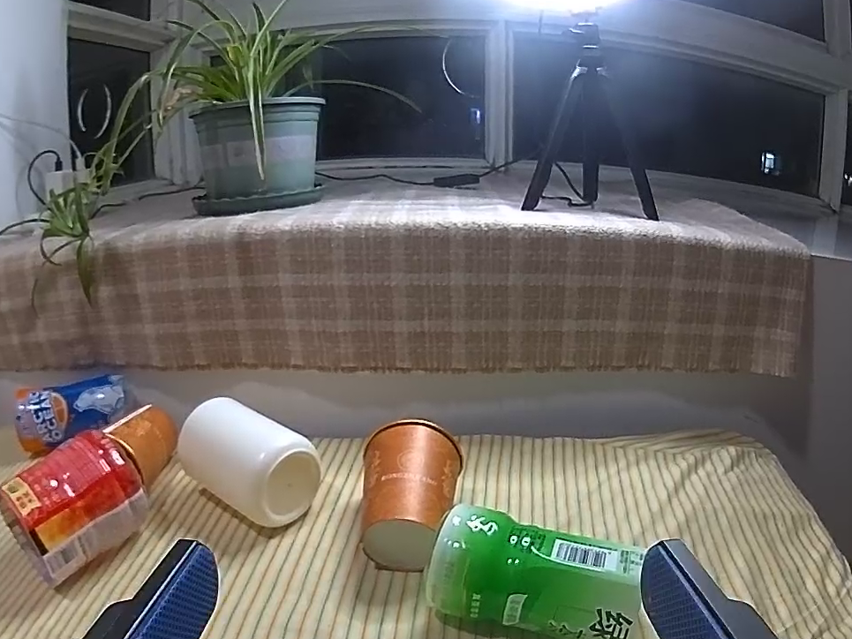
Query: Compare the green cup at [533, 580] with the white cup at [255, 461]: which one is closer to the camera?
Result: the green cup
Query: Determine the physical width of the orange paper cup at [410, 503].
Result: 5.8 cm
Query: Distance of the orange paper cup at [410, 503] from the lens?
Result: 32.2 cm
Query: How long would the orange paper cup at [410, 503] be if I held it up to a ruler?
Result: 10.3 cm
